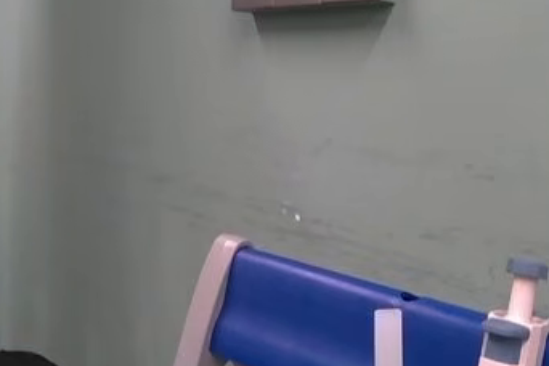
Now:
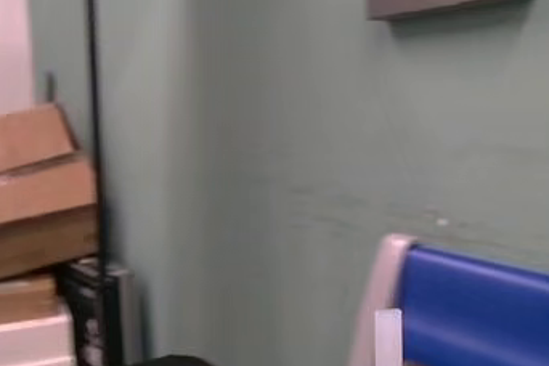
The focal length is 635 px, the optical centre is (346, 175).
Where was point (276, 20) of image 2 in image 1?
[140, 1]
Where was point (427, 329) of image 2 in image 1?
[252, 332]
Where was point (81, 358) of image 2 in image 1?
out of view
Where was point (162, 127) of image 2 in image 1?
[12, 104]
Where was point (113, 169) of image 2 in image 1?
out of view
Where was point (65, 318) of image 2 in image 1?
out of view
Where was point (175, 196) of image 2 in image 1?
[24, 179]
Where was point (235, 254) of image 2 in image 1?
[86, 243]
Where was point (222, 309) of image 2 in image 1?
[70, 300]
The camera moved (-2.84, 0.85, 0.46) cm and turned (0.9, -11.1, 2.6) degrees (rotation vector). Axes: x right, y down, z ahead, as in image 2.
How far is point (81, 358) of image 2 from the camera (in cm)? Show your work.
In image 1: out of view, so can't triangulate
Depth by eye: about 176.4 cm
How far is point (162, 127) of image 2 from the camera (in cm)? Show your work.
In image 1: (12, 104)
Lens distortion: small
Without the rotation = (12, 104) rotated by (-0.9, 11.1, -2.6) degrees = (154, 131)
Shift in x = 154 - 162 = -8 px, too small to triangulate
Depth by eye: about 157.8 cm
